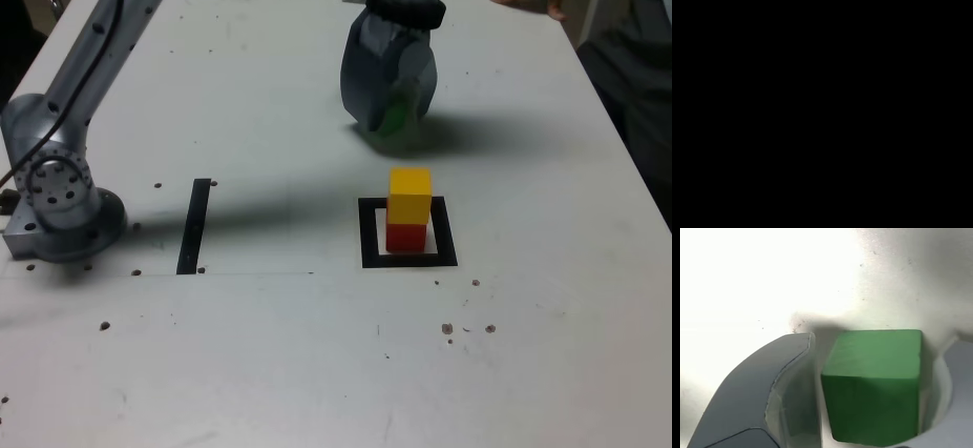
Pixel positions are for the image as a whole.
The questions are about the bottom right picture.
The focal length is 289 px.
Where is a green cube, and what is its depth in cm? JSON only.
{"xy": [875, 387], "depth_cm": 11.5}
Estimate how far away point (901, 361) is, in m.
0.12
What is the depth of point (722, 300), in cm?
16.5
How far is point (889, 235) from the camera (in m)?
0.12
